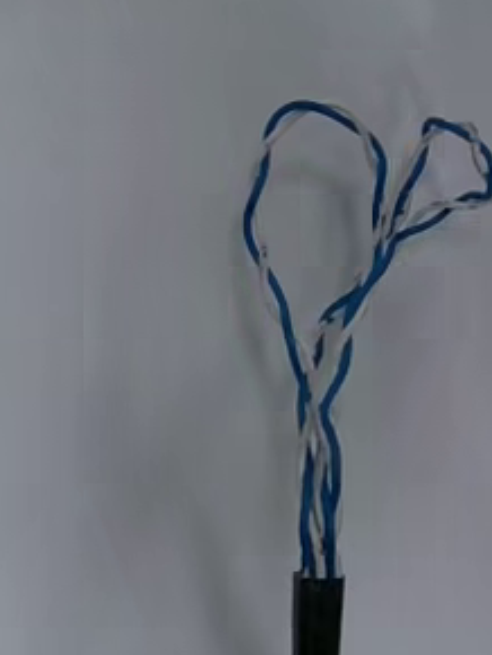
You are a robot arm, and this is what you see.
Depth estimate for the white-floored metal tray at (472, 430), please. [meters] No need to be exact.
Looks like 0.14 m.
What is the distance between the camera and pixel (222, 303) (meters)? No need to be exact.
I'd estimate 0.13 m.
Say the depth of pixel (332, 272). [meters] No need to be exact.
0.13 m, roughly.
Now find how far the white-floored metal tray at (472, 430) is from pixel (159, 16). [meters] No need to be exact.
They're about 0.08 m apart.
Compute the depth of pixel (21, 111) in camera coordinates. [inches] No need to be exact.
It's roughly 5 in from the lens.
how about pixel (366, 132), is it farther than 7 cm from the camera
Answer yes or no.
Yes.
